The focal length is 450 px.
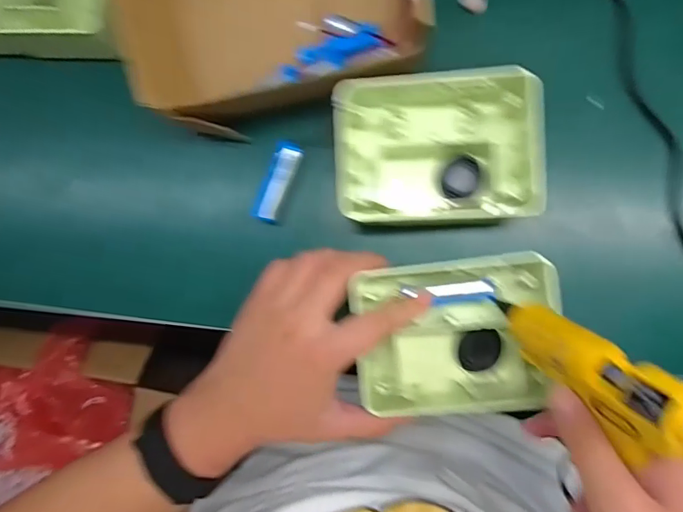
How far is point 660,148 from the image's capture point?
1.141 ft

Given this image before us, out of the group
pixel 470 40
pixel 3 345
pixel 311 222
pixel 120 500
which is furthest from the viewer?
pixel 3 345

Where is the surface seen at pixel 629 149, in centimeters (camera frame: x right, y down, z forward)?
(22.2, -8.2, 34.6)

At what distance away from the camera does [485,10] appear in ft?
1.221

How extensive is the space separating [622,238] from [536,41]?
0.568 ft

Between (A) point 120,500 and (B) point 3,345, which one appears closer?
(A) point 120,500

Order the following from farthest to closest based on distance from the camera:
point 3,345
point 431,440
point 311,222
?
point 3,345 → point 311,222 → point 431,440

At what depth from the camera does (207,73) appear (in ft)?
1.455

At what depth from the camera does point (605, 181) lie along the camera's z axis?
351 millimetres

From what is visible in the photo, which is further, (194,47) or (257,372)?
(194,47)

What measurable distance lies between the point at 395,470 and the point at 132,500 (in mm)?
196

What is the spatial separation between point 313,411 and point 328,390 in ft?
0.063

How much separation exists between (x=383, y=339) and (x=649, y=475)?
17.2cm

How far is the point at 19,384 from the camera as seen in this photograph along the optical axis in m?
0.826

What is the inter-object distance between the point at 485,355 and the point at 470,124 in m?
0.186

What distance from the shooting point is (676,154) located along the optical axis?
1.148ft

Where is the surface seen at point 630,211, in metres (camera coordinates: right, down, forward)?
(0.224, -0.034, 0.348)

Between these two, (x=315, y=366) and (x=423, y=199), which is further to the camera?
(x=423, y=199)

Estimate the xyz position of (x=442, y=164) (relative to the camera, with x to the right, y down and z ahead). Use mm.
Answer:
(82, -73, 364)

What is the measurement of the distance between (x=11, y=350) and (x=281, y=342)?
0.931 meters

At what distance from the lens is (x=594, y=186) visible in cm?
35.4

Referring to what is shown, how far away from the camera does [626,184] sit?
0.346 meters

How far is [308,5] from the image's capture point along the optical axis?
55.9cm
